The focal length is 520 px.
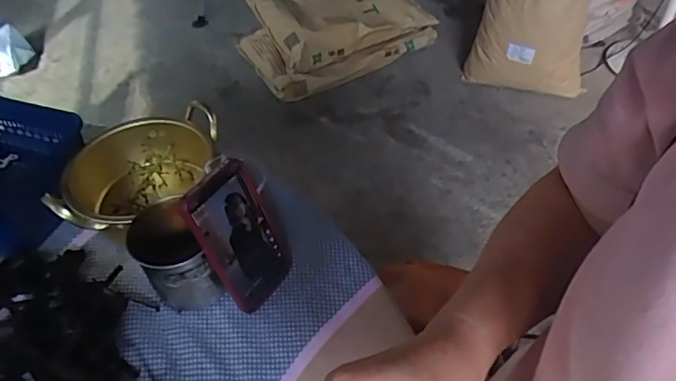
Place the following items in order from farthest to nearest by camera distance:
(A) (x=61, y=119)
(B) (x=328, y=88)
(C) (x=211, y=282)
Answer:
1. (B) (x=328, y=88)
2. (A) (x=61, y=119)
3. (C) (x=211, y=282)

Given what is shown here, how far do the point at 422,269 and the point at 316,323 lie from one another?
1.841 ft

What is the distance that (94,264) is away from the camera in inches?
24.02

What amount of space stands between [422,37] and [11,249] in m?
2.099

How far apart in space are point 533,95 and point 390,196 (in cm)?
79.1

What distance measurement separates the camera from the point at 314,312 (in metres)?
0.556

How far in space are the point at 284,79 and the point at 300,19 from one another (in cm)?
42.8

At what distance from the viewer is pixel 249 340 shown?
54.1cm

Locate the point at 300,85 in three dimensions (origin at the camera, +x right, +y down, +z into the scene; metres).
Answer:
(-0.150, -0.421, 2.077)

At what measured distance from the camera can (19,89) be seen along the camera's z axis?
2515 mm

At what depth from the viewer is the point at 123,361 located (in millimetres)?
524

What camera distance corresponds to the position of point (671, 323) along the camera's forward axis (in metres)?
0.186

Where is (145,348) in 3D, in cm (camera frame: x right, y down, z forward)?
(-19.9, 16.3, 53.8)

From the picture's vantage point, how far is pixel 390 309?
0.581m

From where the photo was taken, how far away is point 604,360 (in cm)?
20.5

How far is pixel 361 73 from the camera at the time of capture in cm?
220.7

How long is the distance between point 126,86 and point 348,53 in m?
0.989

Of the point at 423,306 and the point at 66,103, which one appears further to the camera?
the point at 66,103

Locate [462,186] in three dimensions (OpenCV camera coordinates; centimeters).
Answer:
(42.6, -1.4, 177.6)

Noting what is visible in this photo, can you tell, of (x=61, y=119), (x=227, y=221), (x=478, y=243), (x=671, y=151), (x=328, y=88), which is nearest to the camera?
(x=671, y=151)

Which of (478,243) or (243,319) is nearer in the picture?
(243,319)

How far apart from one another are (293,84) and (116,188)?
4.802 ft
